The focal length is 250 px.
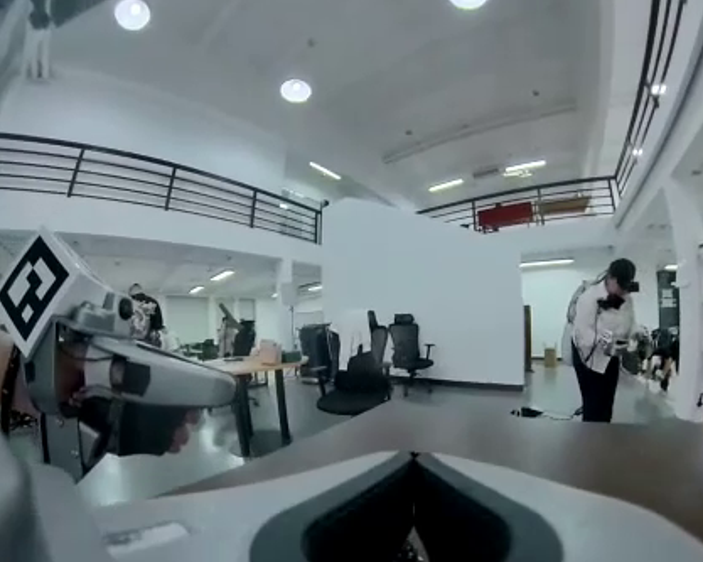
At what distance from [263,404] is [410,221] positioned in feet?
11.369

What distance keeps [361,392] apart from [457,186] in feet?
25.319

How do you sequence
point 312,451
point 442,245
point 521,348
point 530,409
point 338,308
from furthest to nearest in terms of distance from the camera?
point 338,308 → point 442,245 → point 521,348 → point 530,409 → point 312,451

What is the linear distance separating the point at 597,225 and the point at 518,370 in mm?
3092

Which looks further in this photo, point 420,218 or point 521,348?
point 420,218

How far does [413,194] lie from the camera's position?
28.335 ft

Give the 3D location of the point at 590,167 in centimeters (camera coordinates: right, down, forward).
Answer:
(572.8, -326.1, 456.6)

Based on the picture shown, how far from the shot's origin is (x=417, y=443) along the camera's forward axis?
448 millimetres

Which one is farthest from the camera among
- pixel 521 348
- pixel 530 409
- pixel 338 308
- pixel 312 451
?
pixel 338 308

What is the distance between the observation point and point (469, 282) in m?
3.368

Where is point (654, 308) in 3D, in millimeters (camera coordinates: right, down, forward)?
(5687, 195, 2707)

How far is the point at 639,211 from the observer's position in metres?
1.974

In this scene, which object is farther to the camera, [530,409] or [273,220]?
[273,220]

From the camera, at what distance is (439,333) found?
3532mm

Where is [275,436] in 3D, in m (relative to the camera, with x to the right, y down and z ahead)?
(-0.764, 1.375, 2.107)

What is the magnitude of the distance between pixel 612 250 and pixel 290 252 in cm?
641.3

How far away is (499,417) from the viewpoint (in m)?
0.500

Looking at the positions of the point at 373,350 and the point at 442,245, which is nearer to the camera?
the point at 373,350

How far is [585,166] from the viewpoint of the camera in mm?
4860

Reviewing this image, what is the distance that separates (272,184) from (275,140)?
1018mm

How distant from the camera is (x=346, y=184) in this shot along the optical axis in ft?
23.955

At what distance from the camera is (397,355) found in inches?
141.05

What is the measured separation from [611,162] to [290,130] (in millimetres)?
7254
